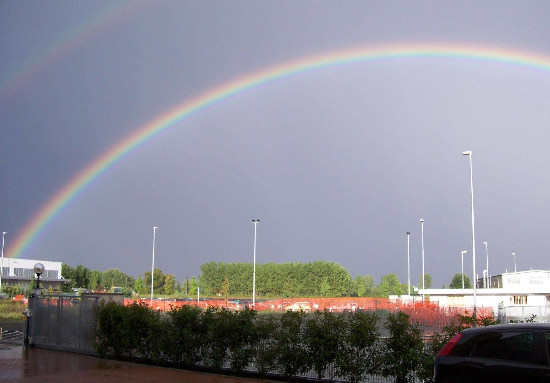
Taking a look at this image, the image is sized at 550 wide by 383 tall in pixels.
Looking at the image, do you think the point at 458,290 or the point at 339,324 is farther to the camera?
the point at 458,290

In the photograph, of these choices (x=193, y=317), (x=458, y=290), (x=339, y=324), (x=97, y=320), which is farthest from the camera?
(x=458, y=290)

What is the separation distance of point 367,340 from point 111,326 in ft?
29.7

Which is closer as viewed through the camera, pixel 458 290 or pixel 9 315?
pixel 9 315

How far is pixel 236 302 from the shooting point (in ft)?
205

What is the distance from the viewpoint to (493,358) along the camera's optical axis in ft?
26.4

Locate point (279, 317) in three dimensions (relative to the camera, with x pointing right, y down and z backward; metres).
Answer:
(0.15, 3.99, -16.72)

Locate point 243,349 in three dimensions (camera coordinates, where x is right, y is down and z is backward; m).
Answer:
(-0.83, 4.12, -13.74)

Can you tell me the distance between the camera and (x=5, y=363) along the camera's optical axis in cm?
1579

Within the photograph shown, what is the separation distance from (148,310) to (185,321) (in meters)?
2.36

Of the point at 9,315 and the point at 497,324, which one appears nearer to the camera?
the point at 497,324

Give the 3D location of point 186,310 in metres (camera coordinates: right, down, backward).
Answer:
(-2.58, 3.46, -15.27)

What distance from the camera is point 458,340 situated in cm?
859

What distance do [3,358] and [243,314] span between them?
862cm

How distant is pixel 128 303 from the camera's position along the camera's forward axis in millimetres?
18516

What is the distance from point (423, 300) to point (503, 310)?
29752 mm

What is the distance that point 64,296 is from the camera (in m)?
19.9

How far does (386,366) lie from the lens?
11.7 meters

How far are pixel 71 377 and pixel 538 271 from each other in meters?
76.1

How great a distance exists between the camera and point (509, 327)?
8242mm

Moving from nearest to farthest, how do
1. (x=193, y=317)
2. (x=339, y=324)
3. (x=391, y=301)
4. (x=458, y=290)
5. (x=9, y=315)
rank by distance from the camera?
1. (x=339, y=324)
2. (x=193, y=317)
3. (x=9, y=315)
4. (x=391, y=301)
5. (x=458, y=290)

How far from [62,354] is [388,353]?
39.3 feet

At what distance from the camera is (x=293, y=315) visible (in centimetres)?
1337
